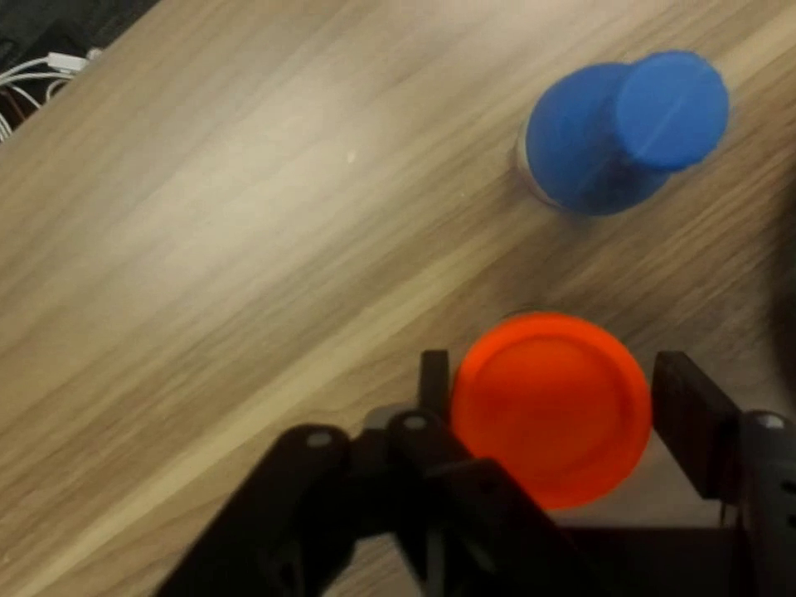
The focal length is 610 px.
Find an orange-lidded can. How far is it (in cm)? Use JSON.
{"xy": [551, 414], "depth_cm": 15.8}
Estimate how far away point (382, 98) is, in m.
0.194
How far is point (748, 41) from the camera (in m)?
0.184
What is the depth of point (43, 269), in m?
0.211
